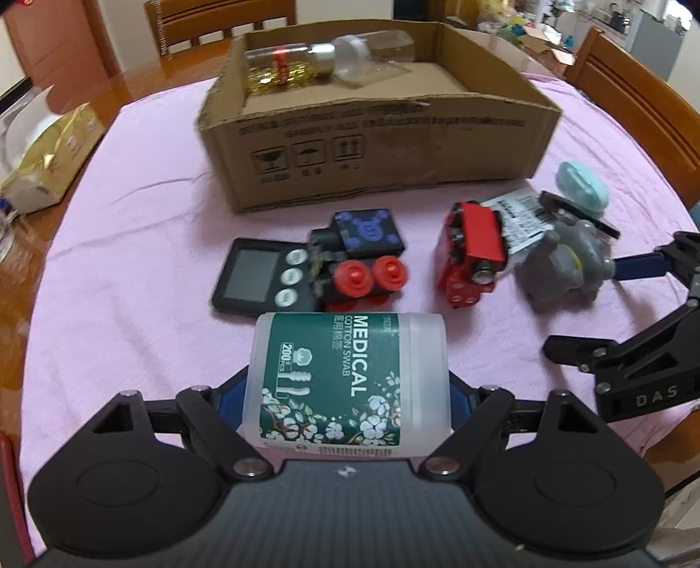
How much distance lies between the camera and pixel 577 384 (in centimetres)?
15.9

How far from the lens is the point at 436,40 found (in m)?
0.313

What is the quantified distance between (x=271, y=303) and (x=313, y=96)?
0.737ft

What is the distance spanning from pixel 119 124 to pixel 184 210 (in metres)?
0.253

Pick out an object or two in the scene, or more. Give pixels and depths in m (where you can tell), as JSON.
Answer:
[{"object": "clear jar", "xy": [372, 55]}, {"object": "black-and-blue train", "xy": [355, 258], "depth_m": 0.166}, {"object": "black timer", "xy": [254, 280], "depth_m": 0.186}, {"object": "green-labelled cotton swab box", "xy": [348, 380], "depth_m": 0.123}, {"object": "tissue pack", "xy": [48, 162]}, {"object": "pill bottle", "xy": [285, 66], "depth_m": 0.265}]

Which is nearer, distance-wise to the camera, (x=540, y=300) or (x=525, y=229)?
(x=540, y=300)

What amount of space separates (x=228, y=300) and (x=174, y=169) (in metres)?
0.161

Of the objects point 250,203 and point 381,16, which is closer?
point 250,203

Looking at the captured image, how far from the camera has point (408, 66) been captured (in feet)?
1.075

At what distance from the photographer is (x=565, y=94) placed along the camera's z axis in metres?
0.346

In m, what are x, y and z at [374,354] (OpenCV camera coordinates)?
(0.011, 0.024, 0.128)

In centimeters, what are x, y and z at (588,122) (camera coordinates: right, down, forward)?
(33.0, -23.3, 30.5)

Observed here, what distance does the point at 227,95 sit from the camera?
0.685 feet

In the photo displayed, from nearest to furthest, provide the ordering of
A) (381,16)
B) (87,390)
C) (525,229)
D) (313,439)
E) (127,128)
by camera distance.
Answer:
(313,439) < (87,390) < (525,229) < (127,128) < (381,16)

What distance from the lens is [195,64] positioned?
0.392 metres

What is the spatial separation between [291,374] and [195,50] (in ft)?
2.092

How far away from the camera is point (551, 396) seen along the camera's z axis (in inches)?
3.28

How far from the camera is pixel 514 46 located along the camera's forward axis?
467 mm
